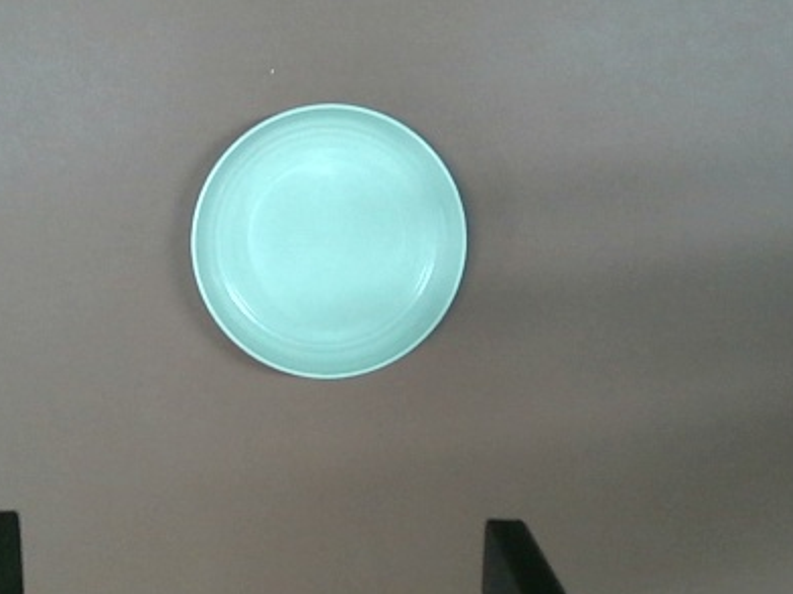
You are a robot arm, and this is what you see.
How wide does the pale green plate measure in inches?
Roughly 7.2 in.
